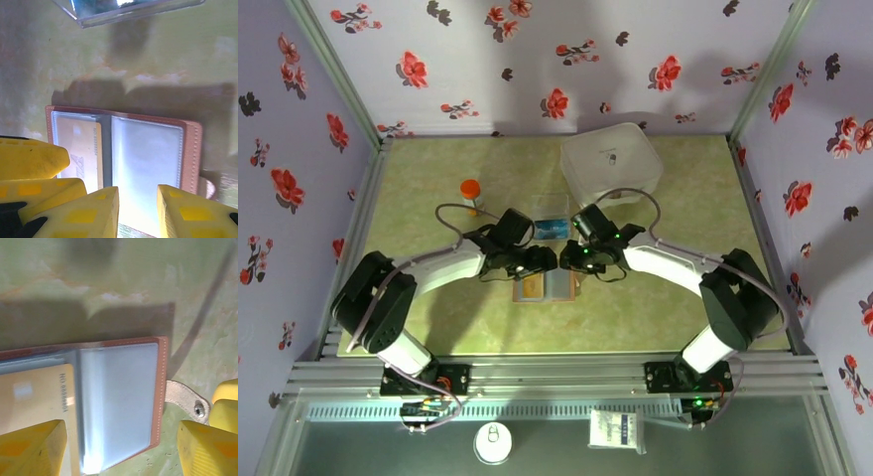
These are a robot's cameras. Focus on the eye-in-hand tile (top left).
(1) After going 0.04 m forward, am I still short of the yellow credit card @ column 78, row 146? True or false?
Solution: true
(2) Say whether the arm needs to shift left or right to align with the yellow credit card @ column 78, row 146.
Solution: Hmm, left.
